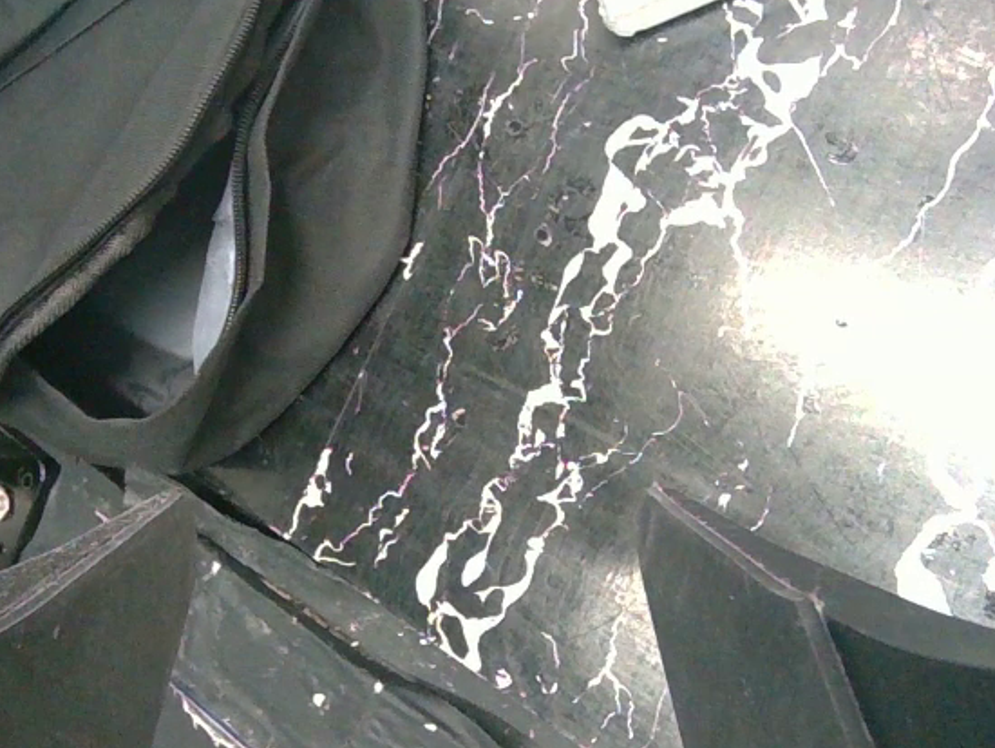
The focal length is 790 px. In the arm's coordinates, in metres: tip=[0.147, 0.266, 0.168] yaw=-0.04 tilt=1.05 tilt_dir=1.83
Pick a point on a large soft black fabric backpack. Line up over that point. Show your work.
Large soft black fabric backpack: at (142, 120)
Going straight down, the gripper lands at: (592, 492)
Error right in the picture ≈ -0.131 m
Error up in the picture ≈ 0.130 m
Picture right, in the arm's axes = (cos(yaw), sin(yaw)) = (cos(-0.04), sin(-0.04)) = (0.999, -0.040)
Picture up, in the arm's axes = (-sin(yaw), cos(yaw)) = (0.040, 0.999)
Move = error right × picture right + error up × picture up = -0.131 × (0.999, -0.040) + 0.130 × (0.040, 0.999) = (-0.126, 0.135) m
Target = tip + move = (0.147, 0.266) + (-0.126, 0.135) = (0.021, 0.401) m
Distance to move = √((-0.126)² + 0.135²) = 0.185 m
Lined up to begin with (within 0.02 m)? 0.185 ≥ 0.02, so no
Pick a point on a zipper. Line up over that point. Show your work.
Zipper: at (46, 287)
Going straight down, the gripper lands at: (592, 492)
Error right in the picture ≈ -0.171 m
Error up in the picture ≈ 0.074 m
Picture right, in the arm's axes = (cos(yaw), sin(yaw)) = (cos(-0.04), sin(-0.04)) = (0.999, -0.040)
Picture up, in the arm's axes = (-sin(yaw), cos(yaw)) = (0.040, 0.999)
Move = error right × picture right + error up × picture up = -0.171 × (0.999, -0.040) + 0.074 × (0.040, 0.999) = (-0.168, 0.081) m
Target = tip + move = (0.147, 0.266) + (-0.168, 0.081) = (-0.021, 0.347) m
Distance to move = √((-0.168)² + 0.081²) = 0.187 m
Lined up to begin with (within 0.02 m)? 0.187 ≥ 0.02, so no
